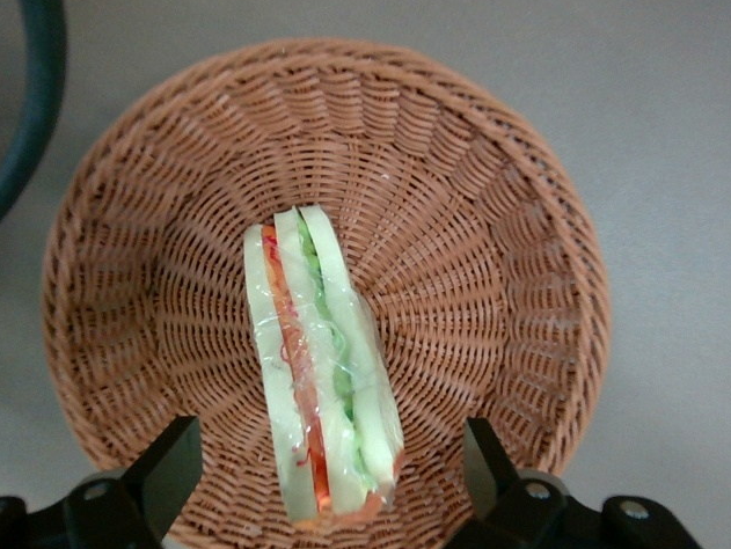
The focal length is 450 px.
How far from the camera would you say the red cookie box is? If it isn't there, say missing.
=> missing
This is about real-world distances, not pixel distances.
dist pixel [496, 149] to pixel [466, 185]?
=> 1.4 inches
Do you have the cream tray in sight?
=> No
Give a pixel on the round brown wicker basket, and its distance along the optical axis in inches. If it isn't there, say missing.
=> [482, 228], 10.2 inches
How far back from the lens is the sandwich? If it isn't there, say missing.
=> 7.5 inches
